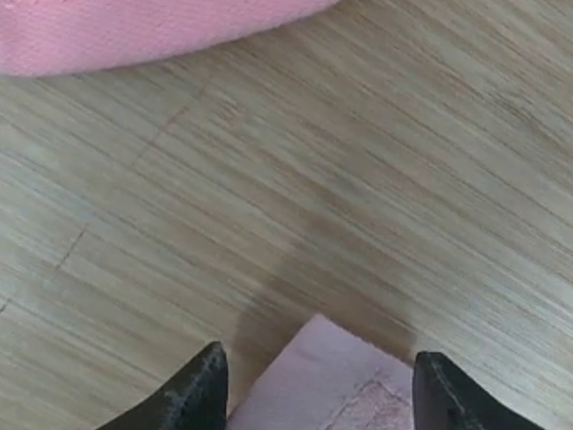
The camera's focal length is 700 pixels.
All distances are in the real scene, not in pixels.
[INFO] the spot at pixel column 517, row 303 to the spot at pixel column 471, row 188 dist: 29 mm
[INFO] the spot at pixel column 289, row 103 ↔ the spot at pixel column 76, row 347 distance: 72 mm
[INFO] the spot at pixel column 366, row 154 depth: 151 mm
